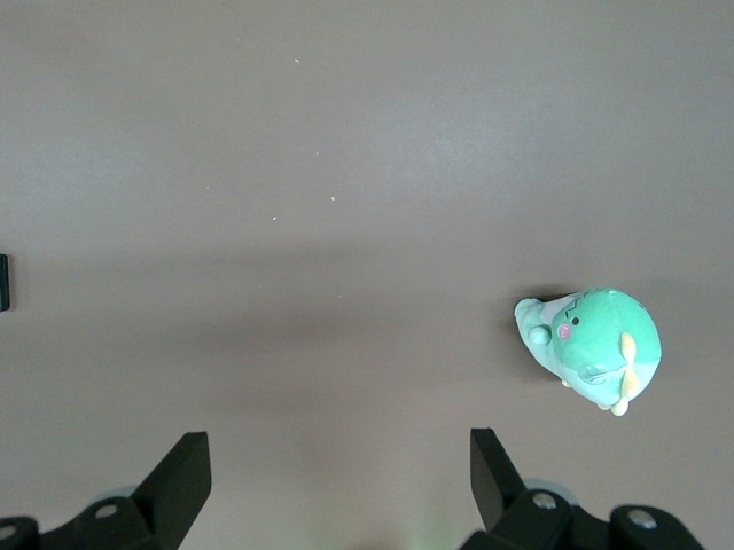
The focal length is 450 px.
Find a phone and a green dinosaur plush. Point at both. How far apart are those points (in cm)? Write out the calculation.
Phone: pixel (2, 282), depth ≈ 61.6 cm
Green dinosaur plush: pixel (596, 346), depth ≈ 44.3 cm
Difference in the image plane ≈ 74.5 cm
Depth difference = 61.6 − 44.3 = 17.3 cm
Distance = √(difference in the image plane² + depth difference²) = √(74.5² + 17.3²) = 76.5 cm
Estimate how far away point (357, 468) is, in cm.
66.9
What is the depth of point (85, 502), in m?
0.695
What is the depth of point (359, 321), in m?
0.624
